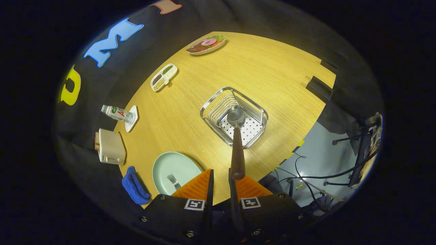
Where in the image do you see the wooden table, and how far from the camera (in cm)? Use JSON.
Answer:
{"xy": [272, 72], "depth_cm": 28.2}

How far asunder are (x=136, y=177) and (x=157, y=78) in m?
0.55

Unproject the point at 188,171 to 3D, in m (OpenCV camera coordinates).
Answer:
(-0.081, 0.130, 0.256)

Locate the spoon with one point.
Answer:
[236, 137]

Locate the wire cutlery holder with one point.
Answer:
[251,130]

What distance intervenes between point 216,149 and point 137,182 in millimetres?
370

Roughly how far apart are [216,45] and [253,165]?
55.5 centimetres

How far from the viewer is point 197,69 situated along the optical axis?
1.291 feet

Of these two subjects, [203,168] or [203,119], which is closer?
[203,119]

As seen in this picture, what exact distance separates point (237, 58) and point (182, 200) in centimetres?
47.7

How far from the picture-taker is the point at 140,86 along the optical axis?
54.3 centimetres

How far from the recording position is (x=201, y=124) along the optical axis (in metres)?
0.30

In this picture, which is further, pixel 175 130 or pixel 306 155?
pixel 306 155

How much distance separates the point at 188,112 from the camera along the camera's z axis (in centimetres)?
32.8

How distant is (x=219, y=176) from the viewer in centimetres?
23.3

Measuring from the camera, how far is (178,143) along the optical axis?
11.91 inches

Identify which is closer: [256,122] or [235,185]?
[235,185]

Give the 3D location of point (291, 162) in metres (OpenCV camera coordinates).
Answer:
(0.621, 0.356, 0.800)

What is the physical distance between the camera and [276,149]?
0.21 m

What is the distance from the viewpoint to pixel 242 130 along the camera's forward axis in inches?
9.76
